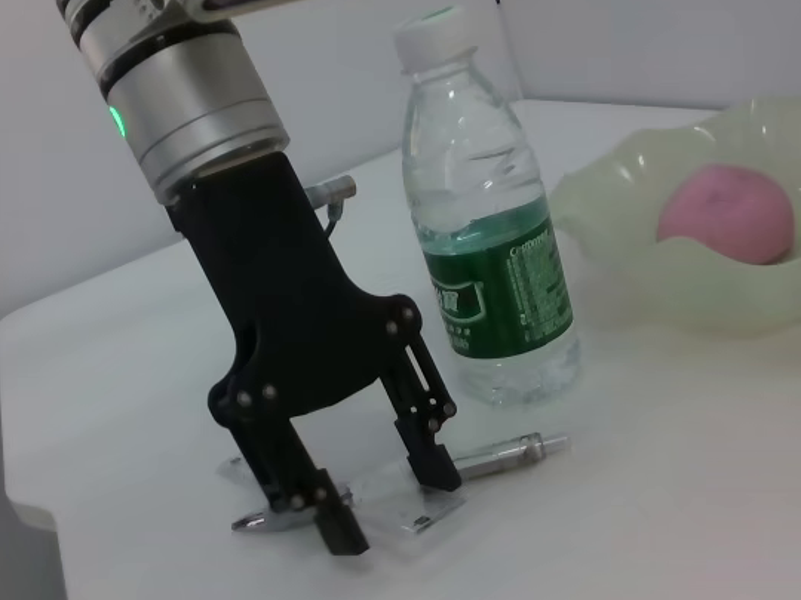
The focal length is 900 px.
Taking its longest dimension, the bottle cap seen at x=430, y=40 measures about 2.9 cm.
The distance separating the fruit plate seen at x=608, y=203 and the bottle cap seen at x=430, y=40 is roughly 20.0 cm.
The width of the bottle cap seen at x=430, y=40 is 2.0 cm.
From the camera's viewpoint, the closer of the fruit plate seen at x=608, y=203 and the bottle cap seen at x=430, y=40 is the bottle cap.
